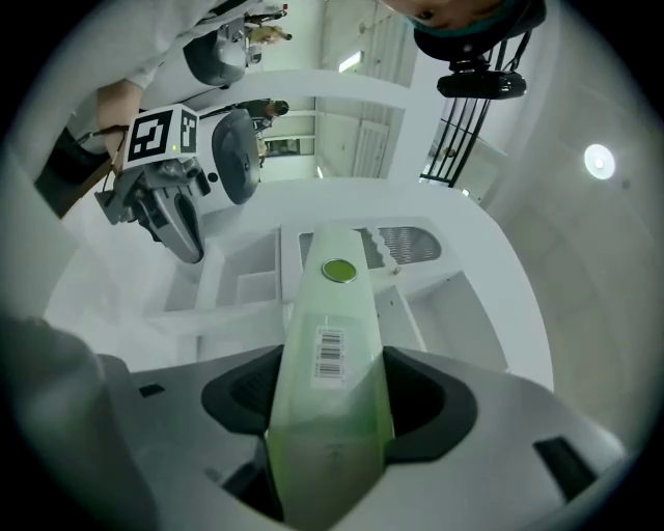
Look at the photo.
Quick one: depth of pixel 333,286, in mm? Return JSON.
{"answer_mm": 120}
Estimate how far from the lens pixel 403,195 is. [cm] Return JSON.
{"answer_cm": 141.7}
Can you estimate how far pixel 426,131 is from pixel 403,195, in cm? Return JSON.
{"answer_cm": 83.8}
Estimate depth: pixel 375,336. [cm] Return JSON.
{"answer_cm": 10.2}
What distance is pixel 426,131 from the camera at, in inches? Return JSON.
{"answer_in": 48.5}
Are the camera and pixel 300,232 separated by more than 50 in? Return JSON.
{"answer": false}
